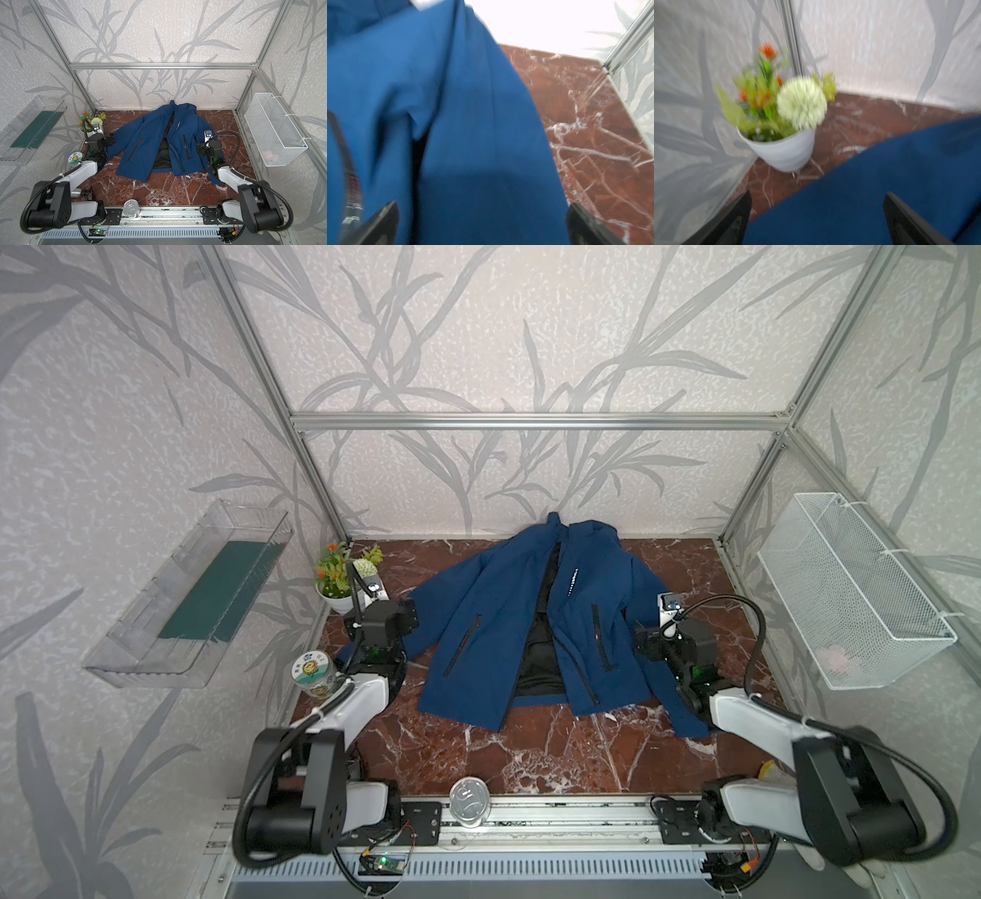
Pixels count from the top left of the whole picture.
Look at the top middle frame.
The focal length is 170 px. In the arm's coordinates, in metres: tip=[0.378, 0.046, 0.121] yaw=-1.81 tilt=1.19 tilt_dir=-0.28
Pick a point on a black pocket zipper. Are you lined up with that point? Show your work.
Black pocket zipper: pixel (339, 141)
Spot straight below the gripper: (466, 240)
Error right in the image ≈ -0.117 m
Error up in the image ≈ 0.058 m
Image right, in the arm's axes = (cos(yaw), sin(yaw)) = (cos(-1.81), sin(-1.81)) = (-0.237, -0.972)
Image up, in the arm's axes = (-sin(yaw), cos(yaw)) = (0.972, -0.237)
Move = error right * image right + error up * image up = -0.117 * (-0.237, -0.972) + 0.058 * (0.972, -0.237) = (0.084, 0.100) m
New position = tip + move = (0.378, 0.046) + (0.084, 0.100) = (0.462, 0.146) m
Length of the move = sqrt(0.084^2 + 0.100^2) = 0.131 m
Lined up (within 0.02 m)? 0.131 >= 0.02, so no
